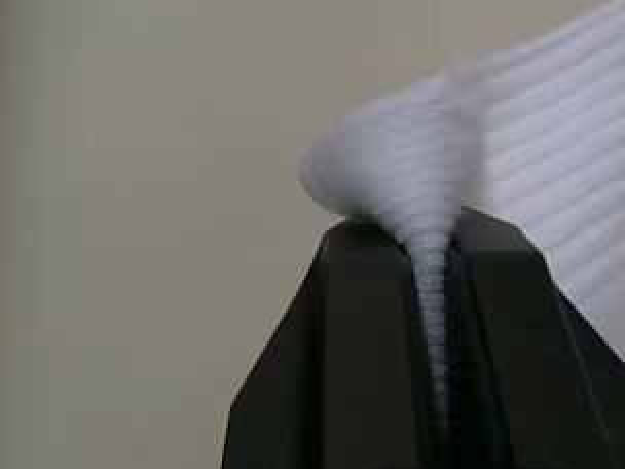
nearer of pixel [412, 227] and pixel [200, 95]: pixel [412, 227]
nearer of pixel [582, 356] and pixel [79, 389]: pixel [582, 356]
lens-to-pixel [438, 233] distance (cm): 8
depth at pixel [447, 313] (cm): 8
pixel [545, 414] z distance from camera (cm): 6
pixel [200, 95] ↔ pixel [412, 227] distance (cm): 8
